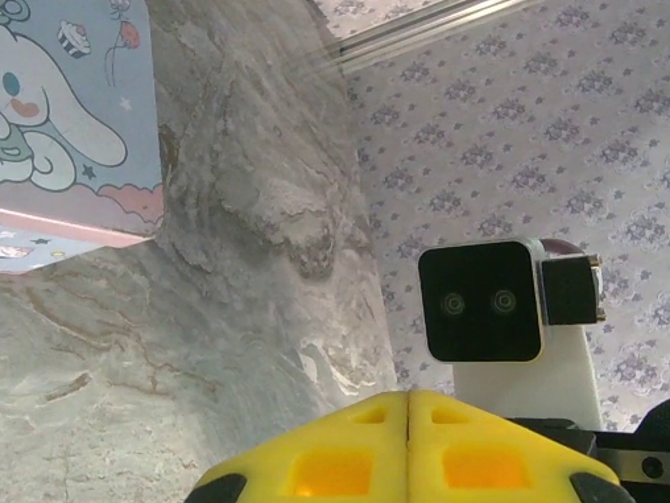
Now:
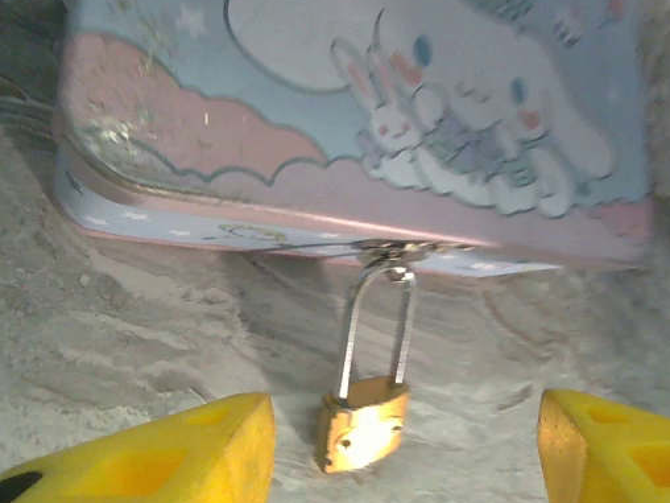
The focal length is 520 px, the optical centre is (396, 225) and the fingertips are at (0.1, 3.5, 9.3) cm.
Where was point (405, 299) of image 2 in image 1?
out of view
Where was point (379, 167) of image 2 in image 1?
out of view
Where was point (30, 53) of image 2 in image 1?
out of view
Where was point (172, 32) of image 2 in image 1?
out of view
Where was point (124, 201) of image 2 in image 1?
out of view
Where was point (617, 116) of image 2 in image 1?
[130, 121]
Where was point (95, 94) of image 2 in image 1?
out of view
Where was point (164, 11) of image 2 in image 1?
out of view
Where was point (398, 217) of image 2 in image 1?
out of view
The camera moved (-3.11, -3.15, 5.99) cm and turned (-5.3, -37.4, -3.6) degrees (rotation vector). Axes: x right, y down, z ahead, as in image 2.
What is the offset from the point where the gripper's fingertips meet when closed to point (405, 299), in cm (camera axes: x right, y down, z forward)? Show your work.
In image 1: out of view, so can't triangulate
Depth ≈ 16.8 cm
Right of the camera = (x − centre x) × depth / focal length = (405 − 396) × 16.8 / 520 = 0.3 cm
Down from the camera = (y − centre y) × depth / focal length = (299 − 225) × 16.8 / 520 = 2.4 cm
From the fingertips = (right, down, depth) − fingertips = (0.3, 2.4, 16.8) − (0.1, 3.5, 9.3) = (0.2, -1.1, 7.5) cm
If I closed now, would that point be between the fingertips? no
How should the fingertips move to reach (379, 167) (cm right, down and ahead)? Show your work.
In image 1: out of view, so can't triangulate
Depth ≈ 11.4 cm
Right of the camera = (x − centre x) × depth / focal length = (379 − 396) × 11.4 / 520 = -0.4 cm
Down from the camera = (y − centre y) × depth / focal length = (167 − 225) × 11.4 / 520 = -1.3 cm
From the fingertips = (right, down, depth) − fingertips = (-0.4, -1.3, 11.4) − (0.1, 3.5, 9.3) = (-0.5, -4.8, 2.1) cm
If I closed now, would that point be between the fingertips? no
